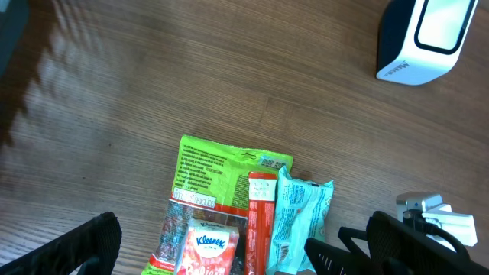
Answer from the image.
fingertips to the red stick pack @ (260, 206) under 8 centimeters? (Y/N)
N.
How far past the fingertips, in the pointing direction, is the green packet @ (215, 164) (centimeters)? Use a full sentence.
Looking down the gripper's axis, the fingertips are behind the green packet @ (215, 164) by 17.2 centimeters.
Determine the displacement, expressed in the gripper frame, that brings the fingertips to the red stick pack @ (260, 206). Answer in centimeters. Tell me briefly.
Go 1.9 centimeters right, 12.3 centimeters down and 14.9 centimeters forward.
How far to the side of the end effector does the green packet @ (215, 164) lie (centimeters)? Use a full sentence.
Relative to the jaws, the side-to-side position of the green packet @ (215, 164) is 3.4 centimeters left.
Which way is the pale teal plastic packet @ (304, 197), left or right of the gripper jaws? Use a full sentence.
The side of the gripper that the pale teal plastic packet @ (304, 197) is on is the right.
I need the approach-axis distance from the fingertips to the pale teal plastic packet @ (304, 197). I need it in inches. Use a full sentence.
Along the tool axis, the pale teal plastic packet @ (304, 197) sits beyond the tool tip by 6.2 inches.
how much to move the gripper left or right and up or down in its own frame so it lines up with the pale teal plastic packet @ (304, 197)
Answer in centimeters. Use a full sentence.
It's 7.0 centimeters right and 11.7 centimeters down in the gripper's frame.
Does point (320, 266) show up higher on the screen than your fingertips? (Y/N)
N.
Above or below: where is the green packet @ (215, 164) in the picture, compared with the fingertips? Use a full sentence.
In the picture, the green packet @ (215, 164) is above the fingertips.
